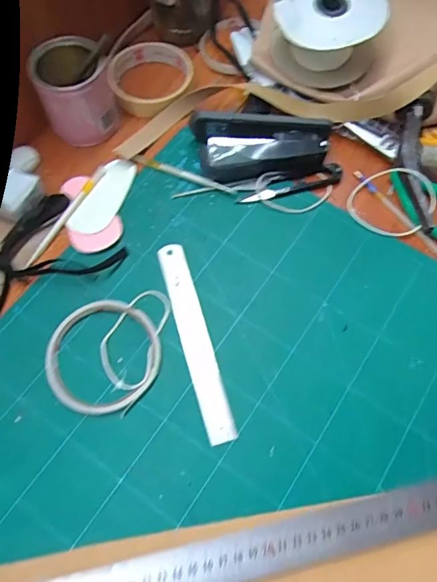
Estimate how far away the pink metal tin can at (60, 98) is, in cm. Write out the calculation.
Opposite edges: (54, 37), (102, 143)
True span ≈ 10.9 cm
Span in pixels = √((102 − 54)² + (143 − 37)²) = 116 px
Focal length ≈ 450 px
Depth = focal length × true span ÷ span in pixels = 450 × 10.9 ÷ 116 = 42.3 cm
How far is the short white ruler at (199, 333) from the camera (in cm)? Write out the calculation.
Opposite edges: (167, 244), (224, 443)
True span ≈ 16.5 cm
Span in pixels = √((224 − 167)² + (443 − 244)²) = 207 px
Depth = focal length × true span ÷ span in pixels = 450 × 16.5 ÷ 207 = 35.9 cm
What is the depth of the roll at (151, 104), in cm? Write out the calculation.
Opposite edges: (107, 75), (193, 75)
True span ≈ 8.9 cm
Span in pixels = 193 − 107 = 86 px
Depth = focal length × true span ÷ span in pixels = 450 × 8.9 ÷ 86 = 46.6 cm
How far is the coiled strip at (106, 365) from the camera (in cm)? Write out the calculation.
Opposite edges: (45, 353), (161, 353)
True span ≈ 9.1 cm
Span in pixels = 161 − 45 = 116 px
Depth = focal length × true span ÷ span in pixels = 450 × 9.1 ÷ 116 = 35.3 cm
